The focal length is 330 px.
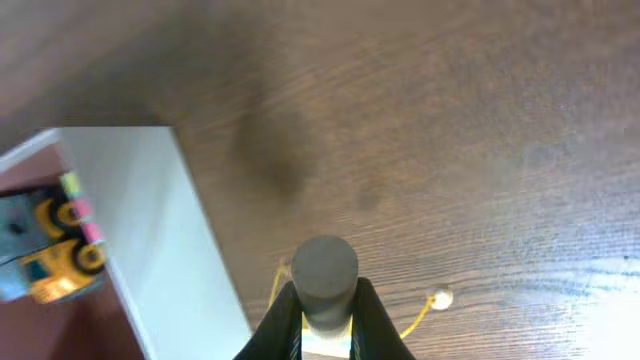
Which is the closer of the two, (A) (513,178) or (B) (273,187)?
(A) (513,178)

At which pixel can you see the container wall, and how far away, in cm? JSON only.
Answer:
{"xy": [171, 230], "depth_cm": 23.2}

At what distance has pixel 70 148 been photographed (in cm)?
18.7

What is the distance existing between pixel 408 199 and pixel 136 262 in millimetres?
178

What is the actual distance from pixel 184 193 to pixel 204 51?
4.41 inches

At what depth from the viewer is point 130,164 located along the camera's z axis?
0.718ft

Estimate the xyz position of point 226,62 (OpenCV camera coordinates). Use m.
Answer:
(-0.069, -0.088, 0.246)

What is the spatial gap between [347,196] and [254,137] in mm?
84

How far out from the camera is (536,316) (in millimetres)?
206

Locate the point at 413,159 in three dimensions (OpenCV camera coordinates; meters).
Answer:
(0.064, -0.013, 0.214)

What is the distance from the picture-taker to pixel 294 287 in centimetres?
8.4

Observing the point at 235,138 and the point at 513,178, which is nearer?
the point at 513,178

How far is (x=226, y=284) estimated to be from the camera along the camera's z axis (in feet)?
0.87

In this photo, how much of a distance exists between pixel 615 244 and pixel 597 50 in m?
0.11

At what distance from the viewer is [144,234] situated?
8.28 inches

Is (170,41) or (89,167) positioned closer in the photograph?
(89,167)

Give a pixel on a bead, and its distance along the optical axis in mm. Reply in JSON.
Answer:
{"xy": [437, 297], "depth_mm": 224}

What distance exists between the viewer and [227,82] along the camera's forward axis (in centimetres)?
24.8

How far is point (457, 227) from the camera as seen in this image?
8.37 inches
